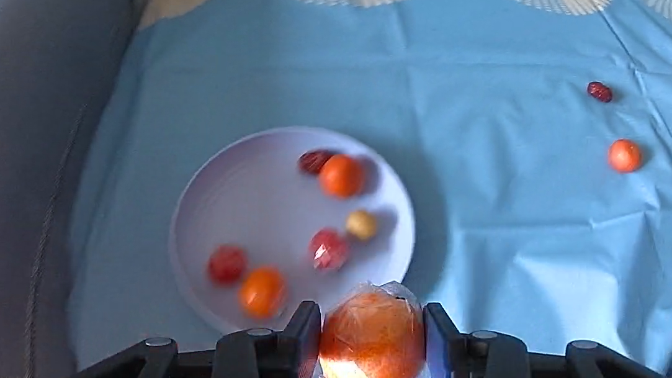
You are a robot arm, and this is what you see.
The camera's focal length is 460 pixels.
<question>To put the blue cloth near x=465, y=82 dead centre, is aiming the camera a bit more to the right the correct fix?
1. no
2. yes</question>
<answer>2. yes</answer>
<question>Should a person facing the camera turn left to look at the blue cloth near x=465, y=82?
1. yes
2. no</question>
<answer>1. yes</answer>
